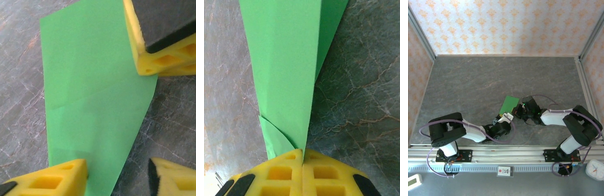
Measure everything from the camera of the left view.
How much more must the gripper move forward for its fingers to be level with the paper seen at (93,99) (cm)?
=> About 4.0 cm.
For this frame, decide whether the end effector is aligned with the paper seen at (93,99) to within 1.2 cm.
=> Nope.
